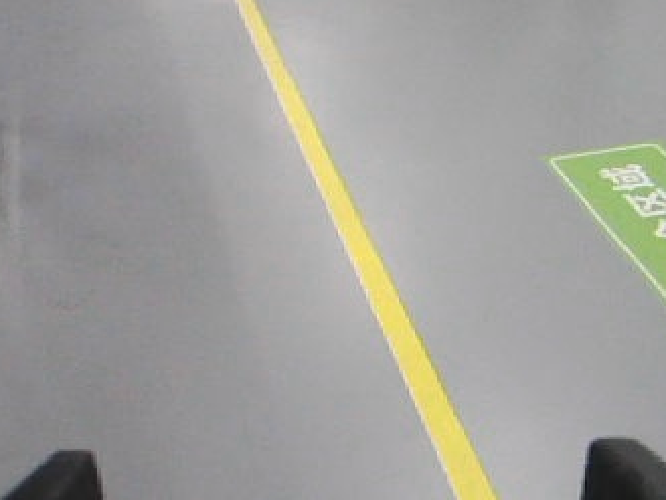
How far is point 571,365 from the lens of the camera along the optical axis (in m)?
1.609

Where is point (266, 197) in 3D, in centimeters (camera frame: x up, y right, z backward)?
(10.8, -13.7, -206.3)

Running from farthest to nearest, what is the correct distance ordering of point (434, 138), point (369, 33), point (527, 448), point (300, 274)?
point (369, 33) → point (434, 138) → point (300, 274) → point (527, 448)

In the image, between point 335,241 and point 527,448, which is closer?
point 527,448

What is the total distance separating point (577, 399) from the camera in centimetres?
154.5

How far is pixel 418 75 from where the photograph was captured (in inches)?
99.44

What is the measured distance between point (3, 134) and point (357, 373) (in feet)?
3.799

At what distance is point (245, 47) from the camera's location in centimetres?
269.5

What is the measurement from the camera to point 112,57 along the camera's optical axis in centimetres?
266.2

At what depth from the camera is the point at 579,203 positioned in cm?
201.1

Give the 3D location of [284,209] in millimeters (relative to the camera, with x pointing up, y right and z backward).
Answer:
(82, -97, -2023)

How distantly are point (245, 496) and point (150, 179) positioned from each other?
927 mm

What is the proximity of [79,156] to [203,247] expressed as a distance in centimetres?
47.8

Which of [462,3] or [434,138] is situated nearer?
[434,138]

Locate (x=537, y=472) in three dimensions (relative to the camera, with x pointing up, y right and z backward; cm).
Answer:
(-31.8, 29.2, -142.1)

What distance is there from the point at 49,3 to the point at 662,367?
214.4 centimetres

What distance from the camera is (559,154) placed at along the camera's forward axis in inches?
85.86

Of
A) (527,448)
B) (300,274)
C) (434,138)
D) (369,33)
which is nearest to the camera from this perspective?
(527,448)

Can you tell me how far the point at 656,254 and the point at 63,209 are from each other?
3.828 feet

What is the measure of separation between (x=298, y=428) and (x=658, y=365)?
0.589 metres

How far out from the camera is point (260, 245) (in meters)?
1.920

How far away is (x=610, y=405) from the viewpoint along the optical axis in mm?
1530
